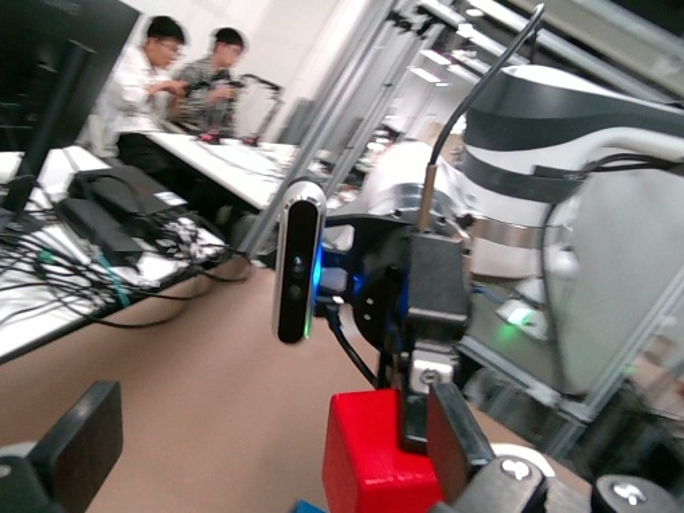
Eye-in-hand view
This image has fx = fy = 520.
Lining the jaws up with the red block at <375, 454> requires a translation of 0.041 meters right and 0.062 meters down.
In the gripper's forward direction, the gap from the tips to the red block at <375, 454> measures 0.068 meters.
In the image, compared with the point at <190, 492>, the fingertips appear higher.
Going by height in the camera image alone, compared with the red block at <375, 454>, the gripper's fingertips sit higher.
